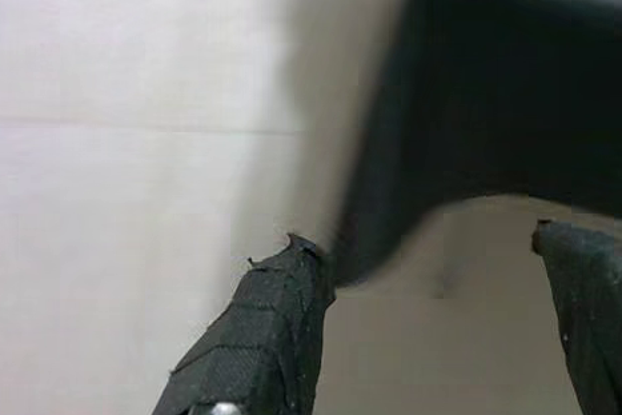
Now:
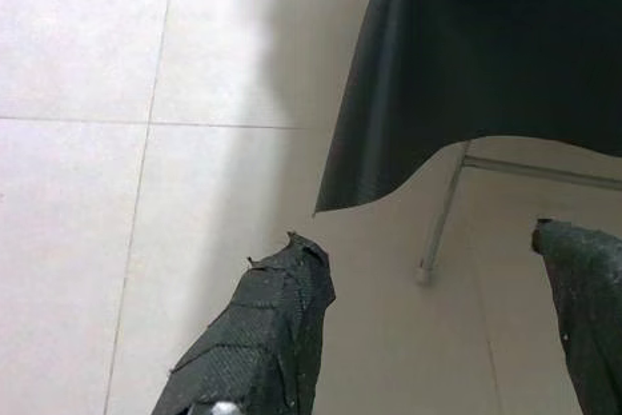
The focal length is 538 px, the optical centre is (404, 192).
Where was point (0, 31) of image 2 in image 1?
[23, 32]
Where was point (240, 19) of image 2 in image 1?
[260, 22]
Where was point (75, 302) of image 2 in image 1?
[90, 308]
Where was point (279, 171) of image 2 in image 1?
[295, 179]
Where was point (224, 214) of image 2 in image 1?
[239, 222]
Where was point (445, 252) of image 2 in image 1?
[460, 267]
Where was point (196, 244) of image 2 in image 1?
[210, 253]
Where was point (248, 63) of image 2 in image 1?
[267, 67]
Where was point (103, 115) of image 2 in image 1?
[121, 119]
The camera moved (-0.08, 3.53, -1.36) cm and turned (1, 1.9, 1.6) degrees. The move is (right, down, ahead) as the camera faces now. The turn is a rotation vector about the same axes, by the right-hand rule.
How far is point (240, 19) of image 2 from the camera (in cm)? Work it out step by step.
Match in image 1: (260, 22)
Lens distortion: small
Without the rotation = (260, 22) rotated by (-1, -1.9, -1.6) degrees = (237, 35)
Shift in y = 35 - 19 = 16 px
Pixels from centre = 35 - 192 = -157 px
Depth = (focal length × move down - pixels from centre × move ahead) / shift = (538 × 3.53 - (-157) × (-1.36)) / 16 = (1899.14 - 213.52) / 16 = 1685.62 / 16 = 105.4 cm
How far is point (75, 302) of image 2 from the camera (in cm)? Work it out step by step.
Match in image 1: (90, 308)
Lens distortion: small
Without the rotation = (90, 308) rotated by (-1, -1.9, -1.6) degrees = (68, 330)
Shift in y = 330 - 302 = 28 px
Pixels from centre = 330 - 192 = 138 px
Depth = (focal length × move down - pixels from centre × move ahead) / shift = (538 × 3.53 - 138 × (-1.36)) / 28 = (1899.14 - (-187.68)) / 28 = 2086.82 / 28 = 74.5 cm
